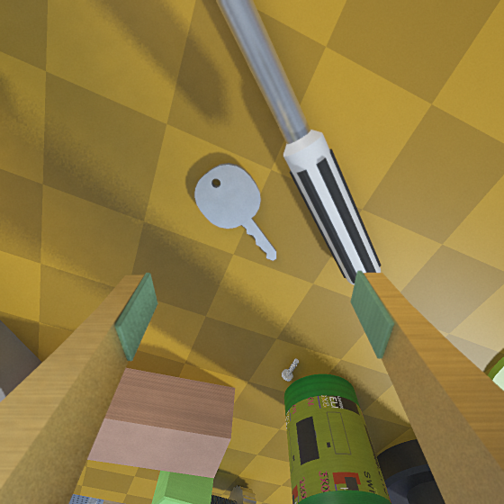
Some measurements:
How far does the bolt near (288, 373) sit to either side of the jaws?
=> Should be 2.3 cm to the right.
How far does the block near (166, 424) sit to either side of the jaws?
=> Should be 5.1 cm to the left.
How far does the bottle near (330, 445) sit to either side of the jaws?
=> Should be 4.1 cm to the right.
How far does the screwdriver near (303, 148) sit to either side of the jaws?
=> Should be 1.8 cm to the right.
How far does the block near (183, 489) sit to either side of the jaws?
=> Should be 5.4 cm to the left.
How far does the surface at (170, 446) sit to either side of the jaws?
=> Should be 5.1 cm to the left.
